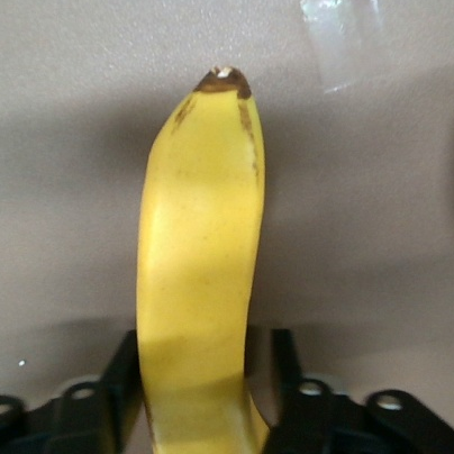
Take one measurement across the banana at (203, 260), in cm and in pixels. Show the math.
True size ≈ 3.5 cm
Opposite edges: (137, 261), (256, 260)
Size in pixels = √((256 - 137)² + (261 - 260)²) = 119 px
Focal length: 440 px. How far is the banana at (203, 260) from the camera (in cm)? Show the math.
Depth = focal length × true size / size in pixels = 440 × 3.5 / 119 = 12.9 cm
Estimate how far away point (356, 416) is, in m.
0.11
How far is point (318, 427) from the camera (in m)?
0.09
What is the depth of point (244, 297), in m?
0.13
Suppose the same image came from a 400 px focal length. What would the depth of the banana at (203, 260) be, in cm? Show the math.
Depth = focal length × true size / size in pixels = 400 × 3.5 / 119 = 11.8 cm
